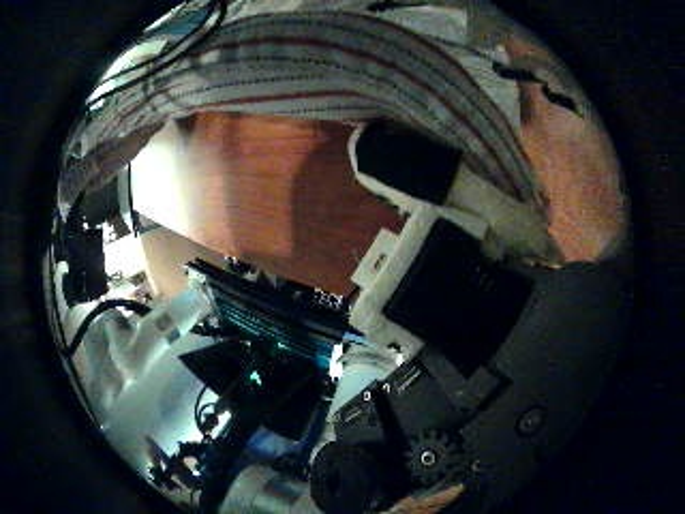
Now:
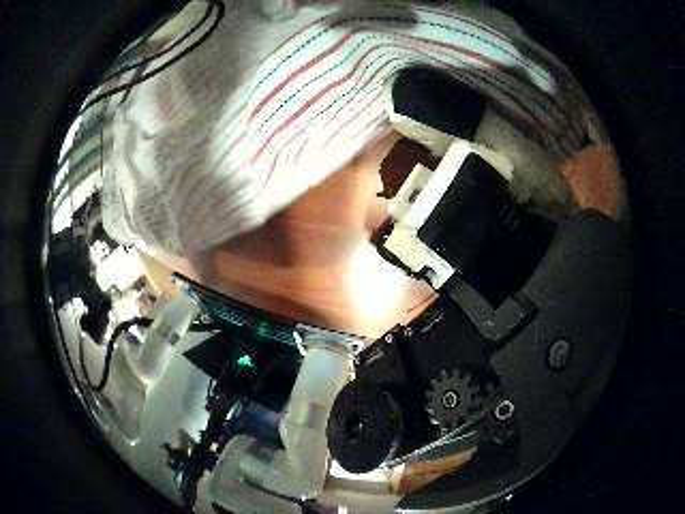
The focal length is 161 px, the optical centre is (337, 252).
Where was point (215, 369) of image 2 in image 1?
[219, 384]
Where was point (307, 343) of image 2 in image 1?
[347, 359]
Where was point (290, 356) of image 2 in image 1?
[312, 376]
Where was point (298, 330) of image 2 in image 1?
[343, 341]
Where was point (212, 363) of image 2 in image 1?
[216, 376]
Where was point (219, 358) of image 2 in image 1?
[222, 369]
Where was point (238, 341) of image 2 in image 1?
[251, 352]
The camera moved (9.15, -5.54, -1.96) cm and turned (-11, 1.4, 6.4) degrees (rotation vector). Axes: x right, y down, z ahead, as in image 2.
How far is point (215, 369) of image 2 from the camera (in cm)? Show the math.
Same point in image 1: (219, 384)
Lens distortion: too large to triangulate
Depth ~ 32.6 cm
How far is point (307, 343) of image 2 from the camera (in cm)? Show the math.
Same point in image 1: (347, 359)
Lens distortion: too large to triangulate
Depth ~ 30.0 cm
